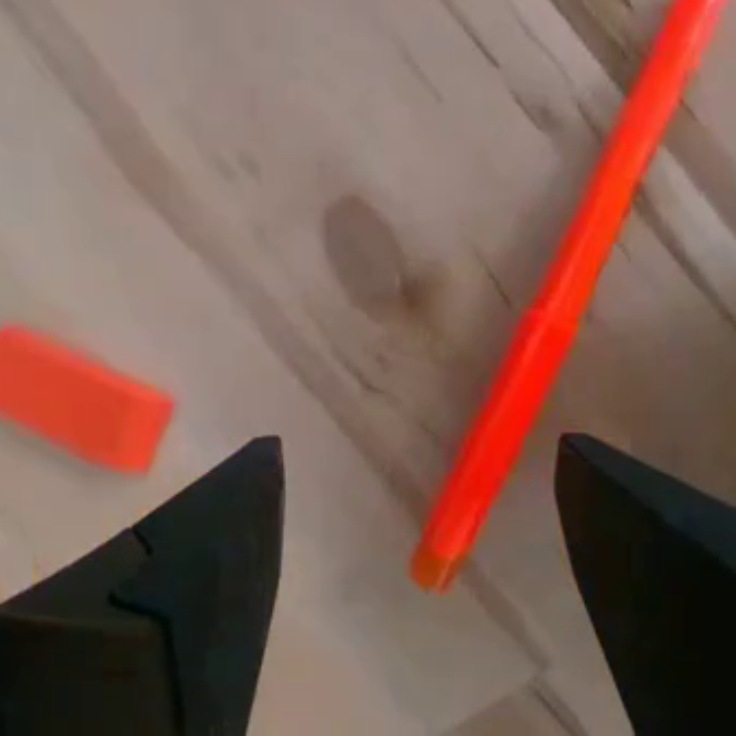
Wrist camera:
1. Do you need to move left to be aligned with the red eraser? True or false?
True
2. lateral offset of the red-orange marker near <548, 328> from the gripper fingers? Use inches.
Right: 1.1 in
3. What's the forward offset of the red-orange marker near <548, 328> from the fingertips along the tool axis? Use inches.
1.9 in
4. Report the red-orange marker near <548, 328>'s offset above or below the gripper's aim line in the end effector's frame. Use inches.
Up: 0.2 in
